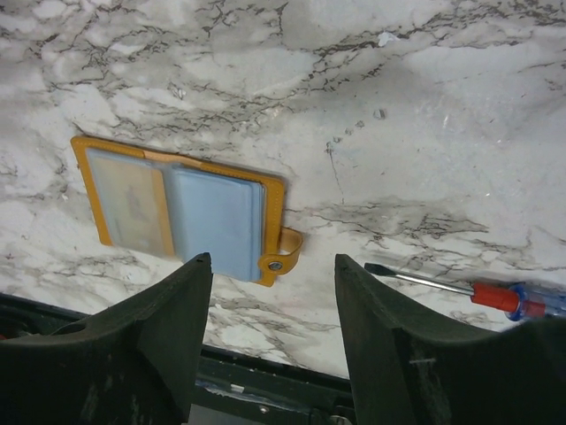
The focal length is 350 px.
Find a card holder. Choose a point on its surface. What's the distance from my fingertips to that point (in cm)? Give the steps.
Where the fingertips would meet: pixel (272, 260), depth ≈ 14.9 cm
Card holder: pixel (152, 232), depth ≈ 27.8 cm
Forward = object depth − fingertip depth = 27.8 − 14.9 = 12.9 cm
Right of the fingertips ≈ -10.1 cm
Down from the fingertips ≈ -0.5 cm
Straight-line distance = √(forward² + right² + down²) = √(12.9² + (-10.1)² + (-0.5)²) = 16.4 cm
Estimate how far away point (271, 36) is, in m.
0.180
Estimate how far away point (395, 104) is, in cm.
18.4
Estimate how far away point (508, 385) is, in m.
0.038
